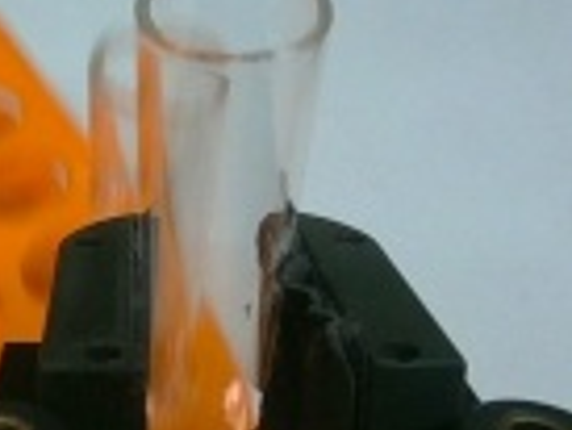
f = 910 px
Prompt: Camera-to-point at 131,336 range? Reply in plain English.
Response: Maybe 7.6 cm.

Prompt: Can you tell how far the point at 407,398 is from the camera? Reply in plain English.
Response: That's 7.7 cm.

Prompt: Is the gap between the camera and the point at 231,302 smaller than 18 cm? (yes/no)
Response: yes

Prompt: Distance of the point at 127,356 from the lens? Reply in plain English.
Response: About 7.3 cm from the camera.

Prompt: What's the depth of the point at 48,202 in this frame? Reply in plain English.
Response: Its depth is about 16.3 cm.

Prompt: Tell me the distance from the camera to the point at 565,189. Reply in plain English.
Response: It's about 25.3 cm away.

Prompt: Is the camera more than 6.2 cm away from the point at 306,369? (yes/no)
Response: yes

